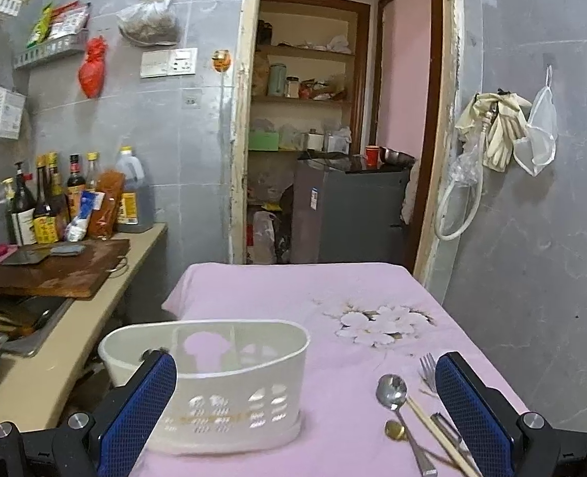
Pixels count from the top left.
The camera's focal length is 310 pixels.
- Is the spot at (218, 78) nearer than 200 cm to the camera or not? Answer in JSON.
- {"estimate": true}
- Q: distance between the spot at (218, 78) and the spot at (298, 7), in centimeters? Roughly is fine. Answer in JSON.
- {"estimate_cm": 160}
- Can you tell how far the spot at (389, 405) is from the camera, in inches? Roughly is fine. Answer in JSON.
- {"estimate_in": 13}
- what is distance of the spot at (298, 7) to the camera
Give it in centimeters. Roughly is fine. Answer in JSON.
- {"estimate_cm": 184}
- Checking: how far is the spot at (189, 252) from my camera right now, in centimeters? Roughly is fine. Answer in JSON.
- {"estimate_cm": 100}
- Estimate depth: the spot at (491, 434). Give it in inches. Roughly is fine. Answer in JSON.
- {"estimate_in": 2}
